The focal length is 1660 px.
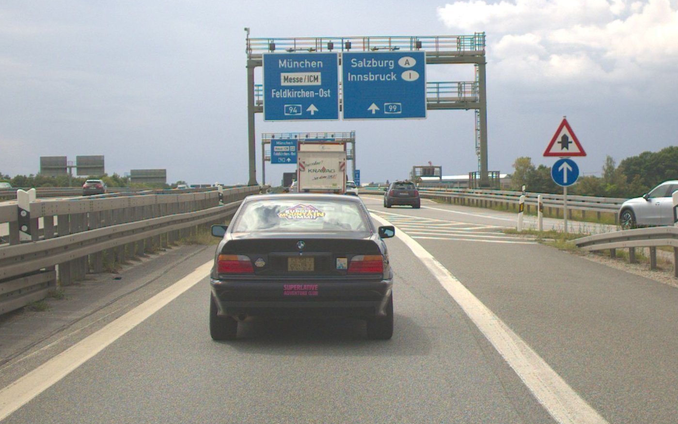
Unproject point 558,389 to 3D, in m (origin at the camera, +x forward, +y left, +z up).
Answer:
(11.83, -1.57, -1.26)

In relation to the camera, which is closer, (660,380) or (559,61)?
(660,380)

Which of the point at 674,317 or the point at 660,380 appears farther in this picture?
the point at 674,317

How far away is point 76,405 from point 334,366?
2.79 meters

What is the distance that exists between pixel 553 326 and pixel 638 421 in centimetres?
643

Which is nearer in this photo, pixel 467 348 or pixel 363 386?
pixel 363 386

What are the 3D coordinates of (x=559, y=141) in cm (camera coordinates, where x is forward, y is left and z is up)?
(4366, -581, 183)

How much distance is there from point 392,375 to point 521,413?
2138 millimetres

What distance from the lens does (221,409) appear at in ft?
35.6

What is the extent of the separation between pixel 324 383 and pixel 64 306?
23.3 feet

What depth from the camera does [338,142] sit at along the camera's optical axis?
73.6m

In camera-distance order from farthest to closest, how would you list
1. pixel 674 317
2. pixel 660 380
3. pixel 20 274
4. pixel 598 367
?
pixel 674 317 → pixel 20 274 → pixel 598 367 → pixel 660 380

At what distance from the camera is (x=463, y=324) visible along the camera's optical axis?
55.4ft

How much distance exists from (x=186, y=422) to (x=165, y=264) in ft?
58.7

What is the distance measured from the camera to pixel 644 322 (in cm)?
1727

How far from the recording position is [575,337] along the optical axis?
15531 millimetres

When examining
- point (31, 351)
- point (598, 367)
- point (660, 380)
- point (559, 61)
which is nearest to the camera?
point (660, 380)

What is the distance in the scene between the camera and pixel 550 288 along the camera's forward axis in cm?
2234

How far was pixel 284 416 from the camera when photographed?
10.6 metres

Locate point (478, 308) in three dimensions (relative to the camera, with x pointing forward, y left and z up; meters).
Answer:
(18.88, -1.59, -1.09)

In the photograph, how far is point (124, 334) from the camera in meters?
15.8

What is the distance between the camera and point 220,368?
13.1m

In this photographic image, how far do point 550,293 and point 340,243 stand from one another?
26.6ft
